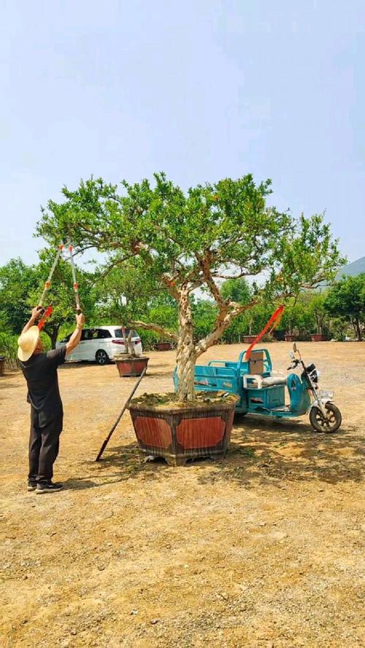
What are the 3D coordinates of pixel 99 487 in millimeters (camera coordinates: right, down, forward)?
(-970, 1914, 5840)

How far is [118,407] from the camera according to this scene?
11.4m

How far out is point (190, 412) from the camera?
6.56 m

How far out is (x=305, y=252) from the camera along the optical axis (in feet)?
21.0

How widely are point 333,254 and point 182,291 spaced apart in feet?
7.33

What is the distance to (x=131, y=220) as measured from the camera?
22.3 ft

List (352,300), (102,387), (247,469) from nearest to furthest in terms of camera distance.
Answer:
(247,469), (102,387), (352,300)

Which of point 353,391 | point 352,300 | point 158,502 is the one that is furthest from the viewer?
point 352,300

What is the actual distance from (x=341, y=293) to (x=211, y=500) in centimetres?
3004

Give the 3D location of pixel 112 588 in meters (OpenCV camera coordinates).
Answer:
(-0.50, 1.90, 3.57)

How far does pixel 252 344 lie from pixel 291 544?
425 centimetres

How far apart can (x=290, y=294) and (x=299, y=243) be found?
0.75m

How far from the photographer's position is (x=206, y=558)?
3.97 meters

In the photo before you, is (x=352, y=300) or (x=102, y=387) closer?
(x=102, y=387)

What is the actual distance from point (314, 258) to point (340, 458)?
2708mm

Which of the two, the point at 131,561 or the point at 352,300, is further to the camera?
the point at 352,300

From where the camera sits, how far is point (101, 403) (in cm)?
1219

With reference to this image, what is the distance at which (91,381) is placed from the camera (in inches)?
665

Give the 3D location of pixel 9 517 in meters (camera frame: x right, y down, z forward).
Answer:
(-1.73, 1.94, 5.01)

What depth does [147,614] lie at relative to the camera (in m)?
3.23

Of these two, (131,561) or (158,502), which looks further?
(158,502)

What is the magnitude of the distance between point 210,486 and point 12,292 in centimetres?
2027

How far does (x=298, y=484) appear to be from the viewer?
5699 mm
